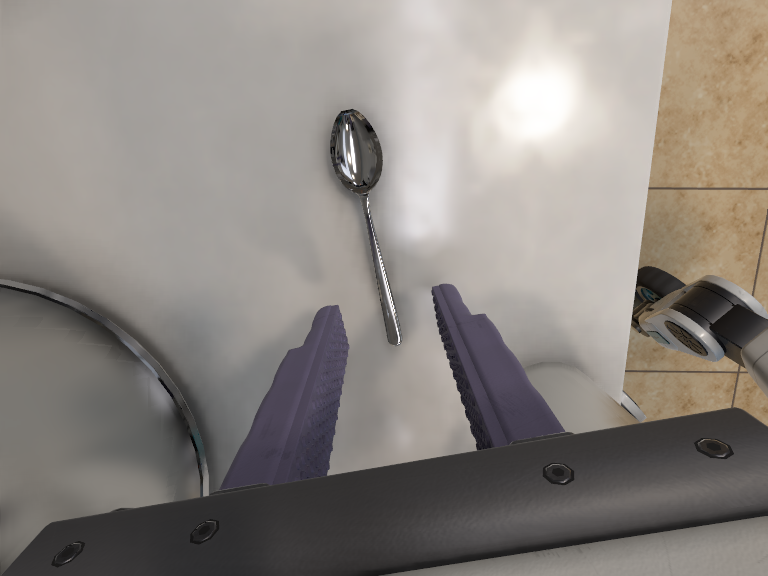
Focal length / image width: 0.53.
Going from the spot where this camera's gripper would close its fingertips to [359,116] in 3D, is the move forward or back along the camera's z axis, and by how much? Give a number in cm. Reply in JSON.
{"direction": "forward", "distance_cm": 2.0}

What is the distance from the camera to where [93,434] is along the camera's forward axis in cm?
19.7

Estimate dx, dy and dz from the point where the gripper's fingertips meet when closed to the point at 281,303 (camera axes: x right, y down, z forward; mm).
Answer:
(-66, -5, 51)

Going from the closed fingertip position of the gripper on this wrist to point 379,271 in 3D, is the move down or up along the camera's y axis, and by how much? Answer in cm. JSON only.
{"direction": "up", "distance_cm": 2.4}

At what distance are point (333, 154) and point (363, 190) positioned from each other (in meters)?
0.03

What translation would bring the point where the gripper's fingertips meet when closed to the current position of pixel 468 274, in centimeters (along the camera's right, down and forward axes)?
(4.8, -2.3, 4.6)

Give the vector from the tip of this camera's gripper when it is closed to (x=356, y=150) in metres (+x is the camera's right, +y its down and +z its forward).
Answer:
(-0.018, -0.093, 0.030)

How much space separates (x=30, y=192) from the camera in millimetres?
248

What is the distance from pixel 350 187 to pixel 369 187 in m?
0.01

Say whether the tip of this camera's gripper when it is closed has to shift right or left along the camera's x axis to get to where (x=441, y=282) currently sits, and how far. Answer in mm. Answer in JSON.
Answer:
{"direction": "right", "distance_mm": 32}

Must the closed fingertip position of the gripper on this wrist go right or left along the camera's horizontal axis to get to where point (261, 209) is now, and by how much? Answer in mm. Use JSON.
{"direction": "left", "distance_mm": 75}

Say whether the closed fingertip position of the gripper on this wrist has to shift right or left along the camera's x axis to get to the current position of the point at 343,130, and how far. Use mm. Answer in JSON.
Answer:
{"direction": "left", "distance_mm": 25}

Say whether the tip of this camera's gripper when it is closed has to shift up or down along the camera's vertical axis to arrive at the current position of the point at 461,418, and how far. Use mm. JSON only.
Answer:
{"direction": "down", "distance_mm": 70}

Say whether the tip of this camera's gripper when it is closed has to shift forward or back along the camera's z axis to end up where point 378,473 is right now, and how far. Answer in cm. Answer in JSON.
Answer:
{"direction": "back", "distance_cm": 13.4}

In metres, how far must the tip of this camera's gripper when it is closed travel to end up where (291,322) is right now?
0.08

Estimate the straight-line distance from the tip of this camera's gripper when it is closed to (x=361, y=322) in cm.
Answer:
5.6

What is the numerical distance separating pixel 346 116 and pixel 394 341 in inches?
5.26

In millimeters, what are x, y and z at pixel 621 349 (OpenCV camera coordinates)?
(148, 38, 261)

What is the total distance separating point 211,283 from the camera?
0.843ft

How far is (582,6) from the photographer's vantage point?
224 millimetres
